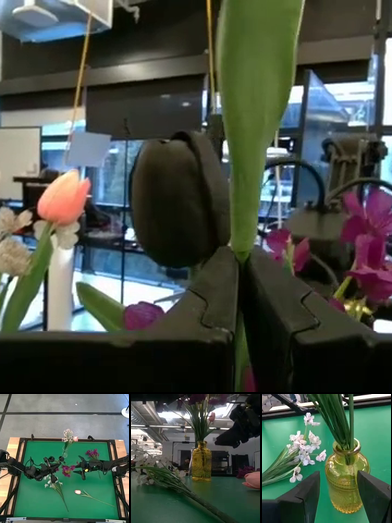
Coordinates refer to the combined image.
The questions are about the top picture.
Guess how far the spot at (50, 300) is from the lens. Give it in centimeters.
219.0 cm.

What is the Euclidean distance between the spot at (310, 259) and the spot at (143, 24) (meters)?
3.896 m.

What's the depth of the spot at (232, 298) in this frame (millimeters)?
69 mm.

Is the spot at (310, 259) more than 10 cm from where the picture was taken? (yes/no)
Yes.

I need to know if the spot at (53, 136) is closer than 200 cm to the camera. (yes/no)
No.

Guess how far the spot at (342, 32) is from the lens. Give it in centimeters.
301.8 cm.

